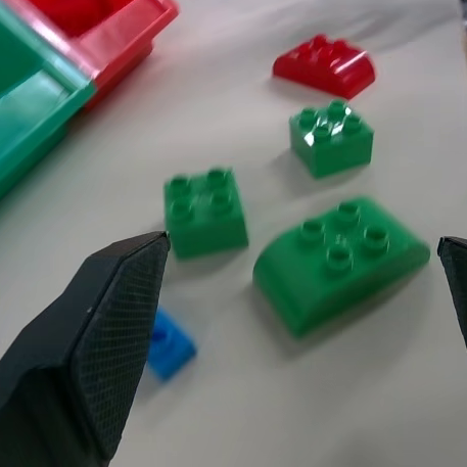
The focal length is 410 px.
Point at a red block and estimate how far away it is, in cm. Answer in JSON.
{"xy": [334, 67], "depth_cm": 23.9}
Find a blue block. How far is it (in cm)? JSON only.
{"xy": [173, 349], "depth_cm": 13.1}
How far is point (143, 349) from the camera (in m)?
0.084
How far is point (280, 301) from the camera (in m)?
0.140
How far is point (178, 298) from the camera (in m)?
0.155
